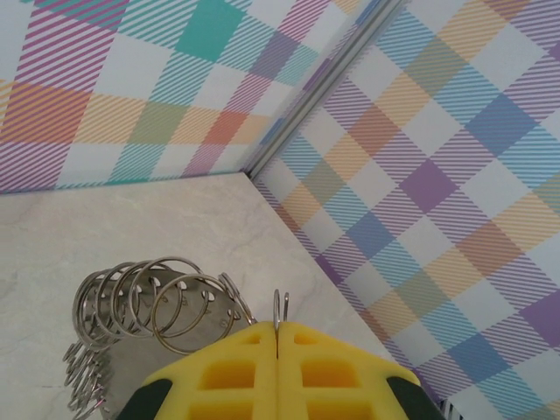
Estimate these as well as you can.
* **sensor-to-point at (429, 205) distance:** 752 millimetres
* **the point at (183, 185) camera range:** 714 millimetres
* **farther from viewpoint the point at (259, 228) vs the point at (32, 267):** the point at (259, 228)
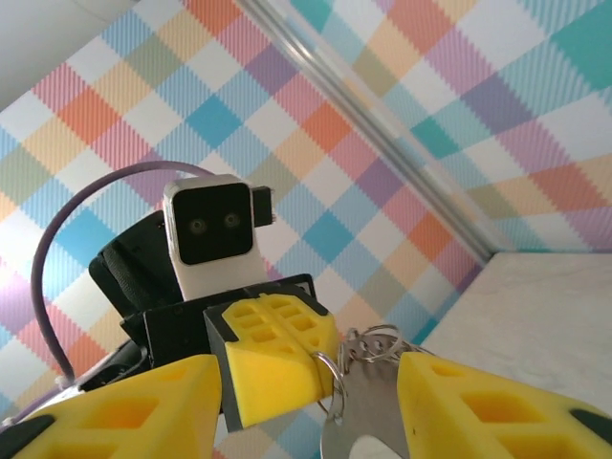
* **sensor-to-point at (471, 302) distance:** 769 millimetres
* **the point at (561, 136) camera range:** 524 millimetres
* **farther from viewpoint the point at (503, 121) vs the point at (136, 316):** the point at (503, 121)
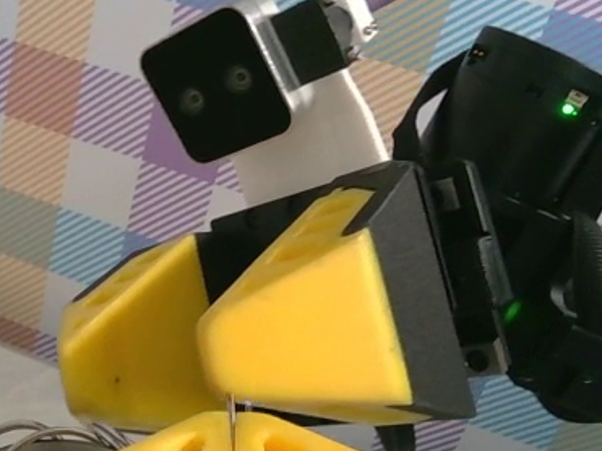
* **sensor-to-point at (54, 213) distance:** 739 millimetres
* **the point at (202, 151) camera range:** 200 millimetres
* **farther from viewpoint the point at (464, 299) vs the point at (49, 103):** the point at (49, 103)
